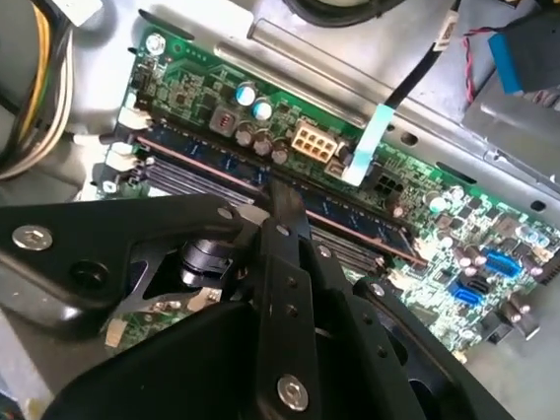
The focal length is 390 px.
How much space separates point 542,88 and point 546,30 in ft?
0.06

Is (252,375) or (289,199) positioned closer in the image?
(252,375)

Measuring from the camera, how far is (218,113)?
6.77 inches

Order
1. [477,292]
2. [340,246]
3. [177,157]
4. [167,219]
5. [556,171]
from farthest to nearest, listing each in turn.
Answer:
[477,292], [340,246], [177,157], [556,171], [167,219]

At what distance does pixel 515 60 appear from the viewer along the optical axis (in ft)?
0.43

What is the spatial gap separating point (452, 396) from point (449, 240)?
13.4 centimetres

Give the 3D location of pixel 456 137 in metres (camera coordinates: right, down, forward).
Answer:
(0.089, -0.036, 0.199)

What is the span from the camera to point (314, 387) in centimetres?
6.4

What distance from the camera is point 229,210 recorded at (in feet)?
0.39

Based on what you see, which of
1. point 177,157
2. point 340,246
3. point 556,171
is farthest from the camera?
point 340,246

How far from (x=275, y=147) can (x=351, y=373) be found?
11.6 cm

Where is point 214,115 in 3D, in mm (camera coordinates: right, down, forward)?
(-29, -41, 171)

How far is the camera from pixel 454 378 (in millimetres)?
90

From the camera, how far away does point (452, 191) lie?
19.7 cm

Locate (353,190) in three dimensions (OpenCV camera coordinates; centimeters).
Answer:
(3.7, -1.0, 19.7)

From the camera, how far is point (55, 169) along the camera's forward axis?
0.649ft

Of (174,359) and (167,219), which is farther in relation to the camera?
(167,219)

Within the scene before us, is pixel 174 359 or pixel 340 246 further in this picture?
pixel 340 246

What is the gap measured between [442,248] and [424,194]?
3.6 centimetres

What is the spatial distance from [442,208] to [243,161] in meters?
0.10

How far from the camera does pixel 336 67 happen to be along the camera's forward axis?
0.18 metres

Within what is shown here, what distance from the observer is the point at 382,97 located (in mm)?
190

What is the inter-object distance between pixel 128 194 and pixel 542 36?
179 mm
